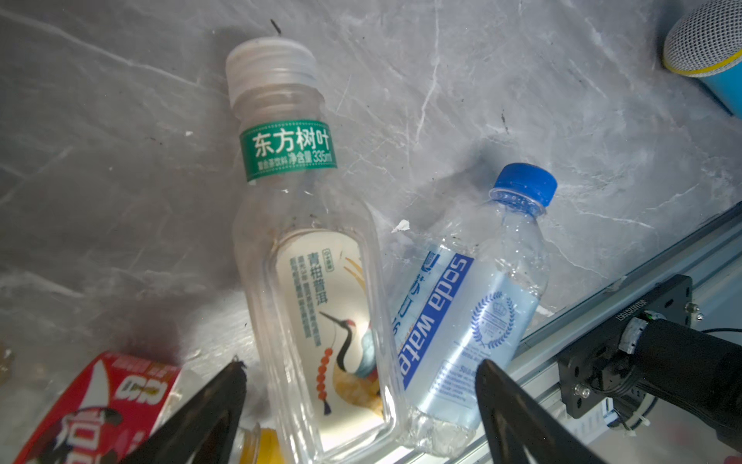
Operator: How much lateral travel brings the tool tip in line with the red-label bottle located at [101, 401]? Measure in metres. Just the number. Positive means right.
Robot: -0.093
